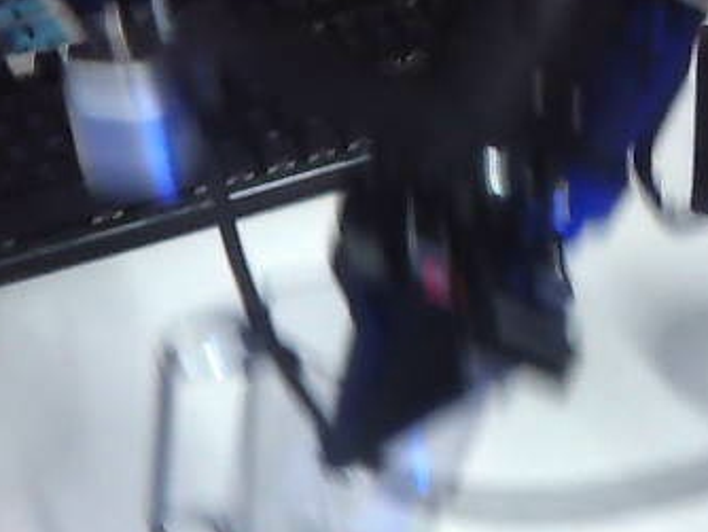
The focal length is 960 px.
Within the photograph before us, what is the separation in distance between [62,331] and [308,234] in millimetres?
138

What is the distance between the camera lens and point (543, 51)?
0.210 metres

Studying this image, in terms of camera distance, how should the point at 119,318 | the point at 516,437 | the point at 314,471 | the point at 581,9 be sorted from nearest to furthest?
the point at 581,9 < the point at 314,471 < the point at 516,437 < the point at 119,318

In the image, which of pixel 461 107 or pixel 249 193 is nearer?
pixel 461 107

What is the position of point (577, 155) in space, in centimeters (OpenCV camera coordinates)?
(5.1, -2.5, 22.0)

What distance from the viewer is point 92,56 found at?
0.731 feet

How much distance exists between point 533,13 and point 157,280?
32.0cm

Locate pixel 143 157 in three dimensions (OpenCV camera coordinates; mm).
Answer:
(-48, -25, 222)

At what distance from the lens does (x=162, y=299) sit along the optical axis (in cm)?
48.1

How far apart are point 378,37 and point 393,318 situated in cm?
36.9

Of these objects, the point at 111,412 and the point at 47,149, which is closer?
the point at 111,412

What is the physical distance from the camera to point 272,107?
0.530 metres

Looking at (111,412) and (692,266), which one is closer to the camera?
(111,412)

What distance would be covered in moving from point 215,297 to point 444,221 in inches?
11.20

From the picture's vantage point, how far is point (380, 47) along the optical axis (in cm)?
57.3

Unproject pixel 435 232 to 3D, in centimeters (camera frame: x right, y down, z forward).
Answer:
(1.8, -0.8, 21.5)

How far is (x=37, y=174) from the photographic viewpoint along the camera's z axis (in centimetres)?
49.0

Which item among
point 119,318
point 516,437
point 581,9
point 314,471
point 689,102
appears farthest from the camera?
point 689,102

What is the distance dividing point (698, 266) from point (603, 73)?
0.324m

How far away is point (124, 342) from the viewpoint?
18.10 inches

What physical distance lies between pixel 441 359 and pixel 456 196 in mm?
47

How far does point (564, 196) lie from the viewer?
22.2 centimetres

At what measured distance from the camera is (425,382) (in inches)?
9.66
